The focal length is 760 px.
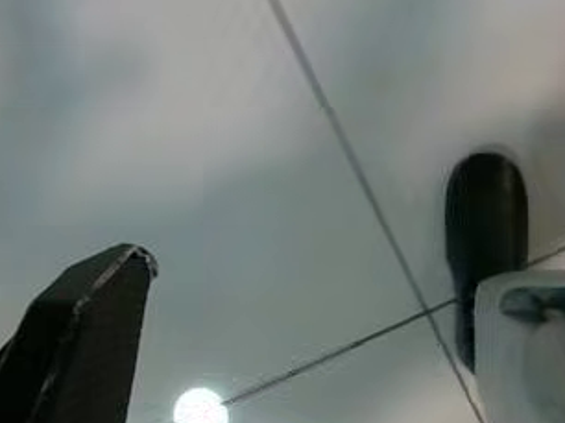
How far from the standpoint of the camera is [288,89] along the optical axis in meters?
0.637

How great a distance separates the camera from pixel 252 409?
684 mm

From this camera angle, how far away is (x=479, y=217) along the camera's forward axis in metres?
0.605

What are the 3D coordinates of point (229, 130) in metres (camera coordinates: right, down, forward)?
(-0.045, -0.070, 0.652)

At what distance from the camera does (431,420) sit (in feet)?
2.151

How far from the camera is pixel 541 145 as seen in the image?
0.638 metres

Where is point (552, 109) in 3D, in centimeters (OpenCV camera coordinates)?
(23.4, -8.8, 63.7)

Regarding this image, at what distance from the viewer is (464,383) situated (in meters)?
0.650

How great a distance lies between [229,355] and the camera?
0.678 metres

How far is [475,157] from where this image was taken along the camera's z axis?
62.3 cm

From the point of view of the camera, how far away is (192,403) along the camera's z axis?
2.247ft
